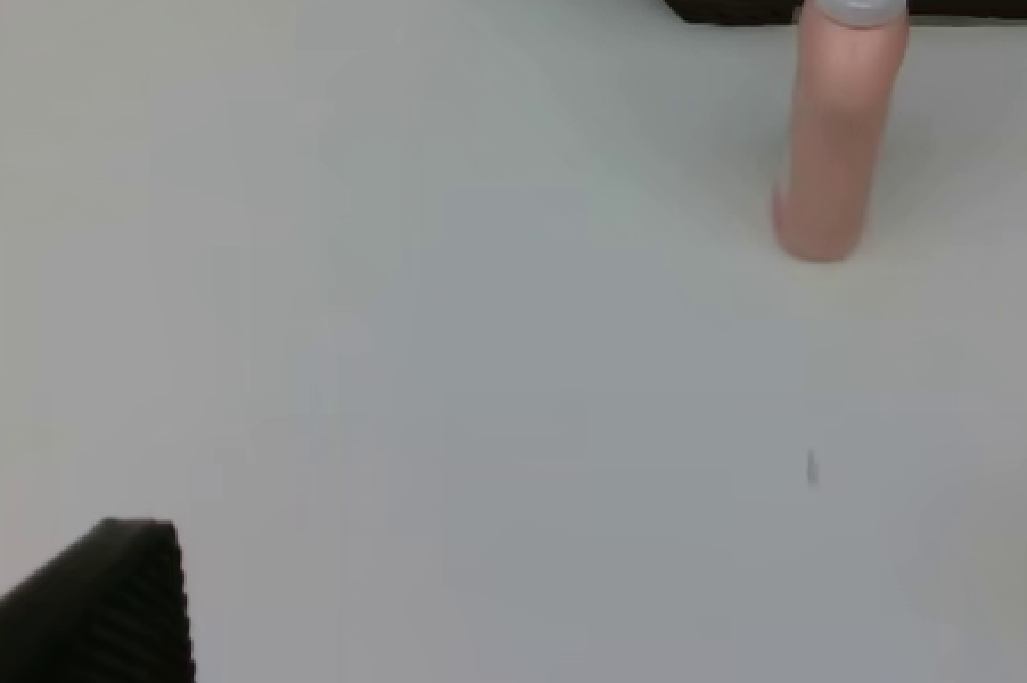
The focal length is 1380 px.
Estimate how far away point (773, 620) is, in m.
0.383
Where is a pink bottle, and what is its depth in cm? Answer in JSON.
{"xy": [852, 17], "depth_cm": 39.3}
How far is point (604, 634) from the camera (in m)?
0.380
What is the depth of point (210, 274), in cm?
46.2
